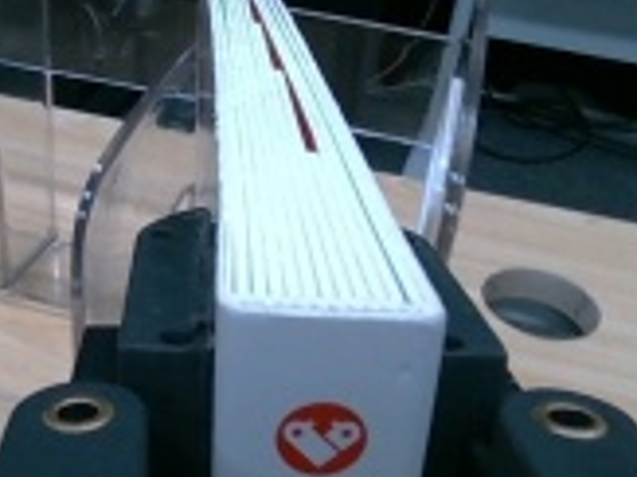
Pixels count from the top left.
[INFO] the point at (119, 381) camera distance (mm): 79
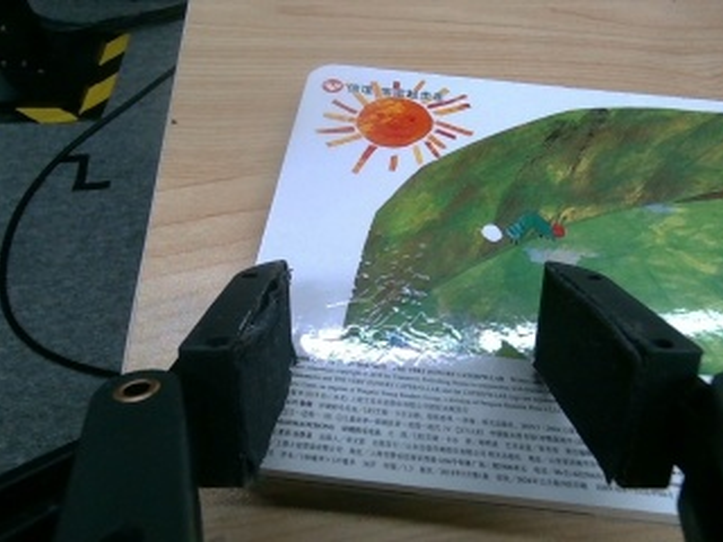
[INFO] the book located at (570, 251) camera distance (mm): 129
